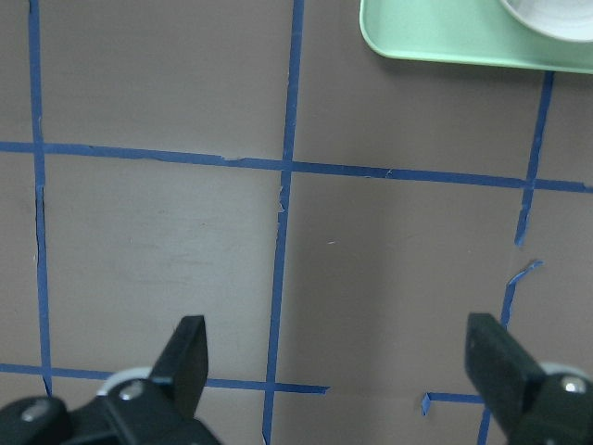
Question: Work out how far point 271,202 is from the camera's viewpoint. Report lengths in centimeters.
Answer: 42.2

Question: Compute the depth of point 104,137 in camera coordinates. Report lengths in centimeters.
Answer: 40.8

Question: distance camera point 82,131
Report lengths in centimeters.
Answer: 40.6

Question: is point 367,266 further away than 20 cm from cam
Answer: Yes

